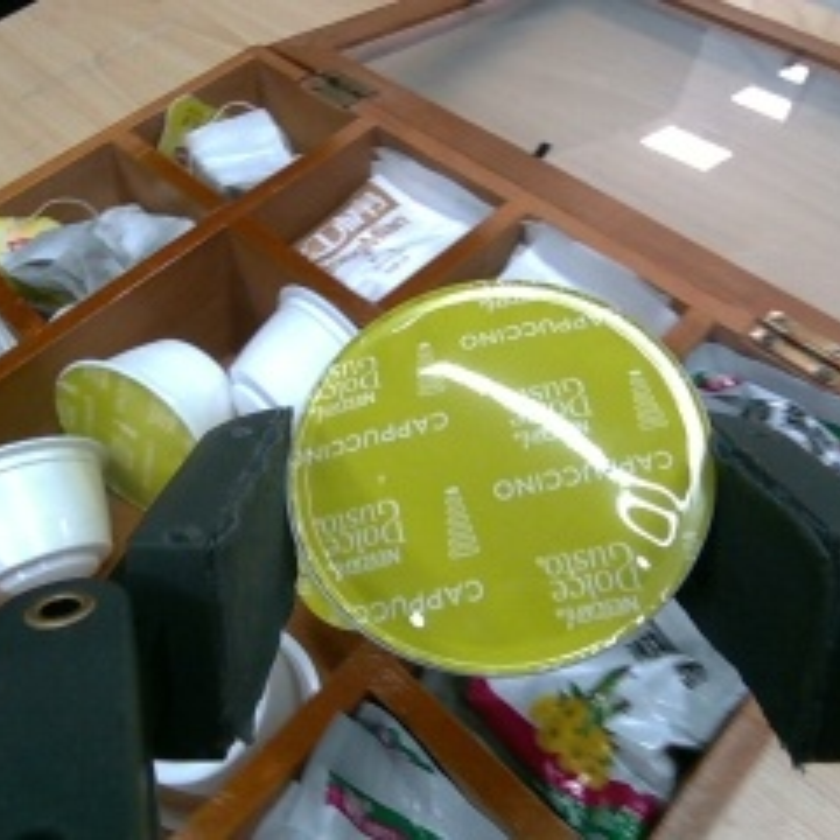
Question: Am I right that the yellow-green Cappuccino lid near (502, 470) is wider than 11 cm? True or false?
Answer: False.

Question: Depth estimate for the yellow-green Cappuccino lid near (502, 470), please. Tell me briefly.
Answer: The yellow-green Cappuccino lid near (502, 470) is at a depth of 8.5 cm.

